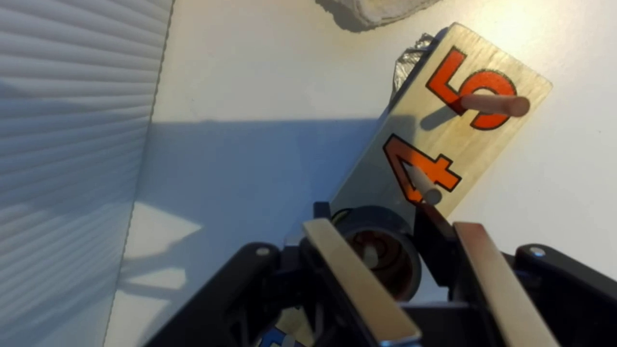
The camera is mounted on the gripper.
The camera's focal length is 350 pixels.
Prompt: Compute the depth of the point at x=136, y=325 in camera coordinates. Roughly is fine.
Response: The point at x=136, y=325 has a depth from the camera of 24 centimetres.

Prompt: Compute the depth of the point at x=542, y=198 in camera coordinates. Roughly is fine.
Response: The point at x=542, y=198 has a depth from the camera of 18 centimetres.

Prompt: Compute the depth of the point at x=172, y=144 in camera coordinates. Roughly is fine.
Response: The point at x=172, y=144 has a depth from the camera of 20 centimetres.

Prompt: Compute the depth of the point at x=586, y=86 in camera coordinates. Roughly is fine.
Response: The point at x=586, y=86 has a depth from the camera of 17 centimetres.

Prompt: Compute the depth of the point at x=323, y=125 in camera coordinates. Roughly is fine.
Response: The point at x=323, y=125 has a depth from the camera of 19 centimetres.

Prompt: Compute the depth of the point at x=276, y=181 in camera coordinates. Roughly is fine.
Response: The point at x=276, y=181 has a depth from the camera of 20 centimetres.

